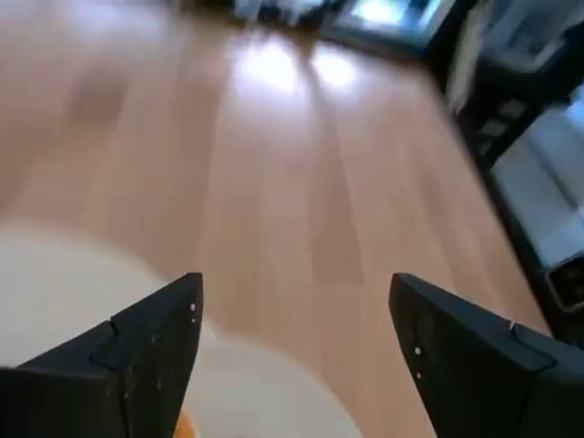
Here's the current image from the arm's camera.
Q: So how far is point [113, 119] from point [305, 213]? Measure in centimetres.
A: Somewhere around 19.2 centimetres.
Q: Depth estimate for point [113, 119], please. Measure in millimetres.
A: It's about 343 millimetres away.
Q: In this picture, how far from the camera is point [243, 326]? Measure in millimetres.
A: That's 263 millimetres.
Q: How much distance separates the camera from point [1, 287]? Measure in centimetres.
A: Around 22.3 centimetres.
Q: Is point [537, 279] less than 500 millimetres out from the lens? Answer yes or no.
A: Yes
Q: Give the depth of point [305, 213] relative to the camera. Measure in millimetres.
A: Close to 351 millimetres.
